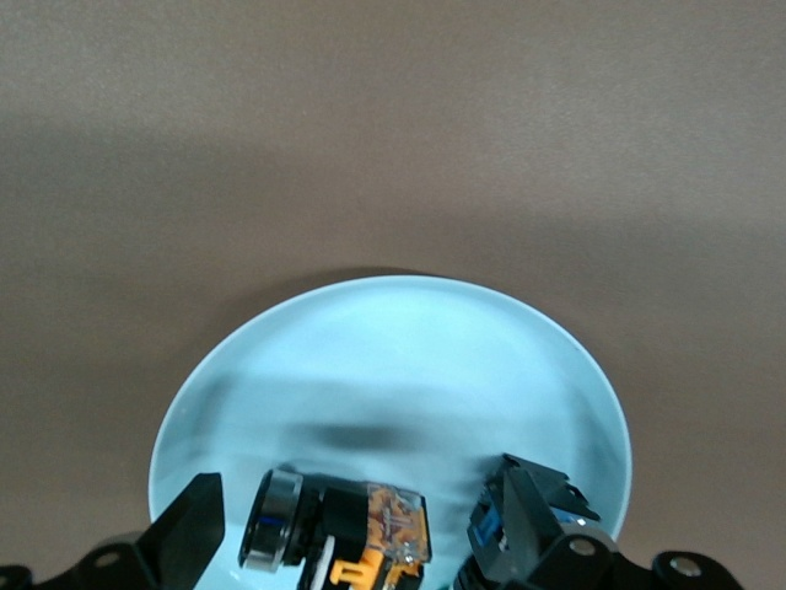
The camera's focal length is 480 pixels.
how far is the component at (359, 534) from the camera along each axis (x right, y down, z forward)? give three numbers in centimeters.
(-1.3, 8.2, 16.7)

